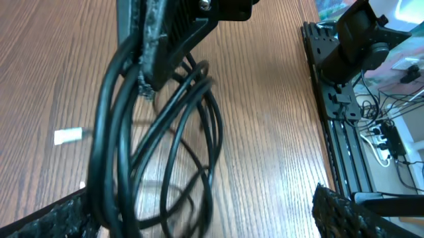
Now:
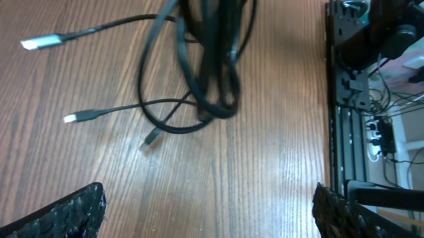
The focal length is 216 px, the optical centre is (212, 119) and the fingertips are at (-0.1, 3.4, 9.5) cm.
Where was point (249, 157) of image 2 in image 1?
[251, 183]
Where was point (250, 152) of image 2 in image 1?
[251, 178]
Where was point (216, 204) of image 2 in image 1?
[226, 236]
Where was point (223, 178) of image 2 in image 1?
[229, 208]
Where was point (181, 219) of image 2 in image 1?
out of view
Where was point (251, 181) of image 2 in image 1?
[257, 207]
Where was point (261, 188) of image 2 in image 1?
[268, 214]
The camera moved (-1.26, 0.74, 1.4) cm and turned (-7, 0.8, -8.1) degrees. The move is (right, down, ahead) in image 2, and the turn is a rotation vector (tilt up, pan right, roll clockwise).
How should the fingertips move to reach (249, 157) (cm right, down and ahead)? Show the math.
In image 1: (251, 183)
Lens distortion: small
With the camera's turn undone = (251, 183) rotated by (7, -0.8, 8.1) degrees = (240, 160)
Parallax in x = 240 - 249 = -9 px, too small to triangulate
Depth by eye ≈ 34.6 cm
Right of the camera = (x - centre x) × depth / focal length = (249 - 212) × 34.6 / 216 = 5.9 cm
Down from the camera = (y - centre y) × depth / focal length = (157 - 119) × 34.6 / 216 = 6.1 cm
From the fingertips = (right, down, depth) - fingertips = (5.9, 6.1, 34.6) - (-0.1, 3.4, 9.5) = (6.0, 2.7, 25.1) cm
If I closed now, would that point be between the fingertips? no
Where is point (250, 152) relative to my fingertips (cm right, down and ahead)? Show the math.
In image 1: (251, 178)
Lens distortion: small, but the parallax is too slight for a reliable depth
Depth by eye ≈ 34.8 cm
Right of the camera = (x - centre x) × depth / focal length = (250 - 212) × 34.8 / 216 = 6.1 cm
Down from the camera = (y - centre y) × depth / focal length = (152 - 119) × 34.8 / 216 = 5.3 cm
From the fingertips = (right, down, depth) - fingertips = (6.1, 5.3, 34.8) - (-0.1, 3.4, 9.5) = (6.2, 1.9, 25.3) cm
If I closed now, would that point be between the fingertips? no
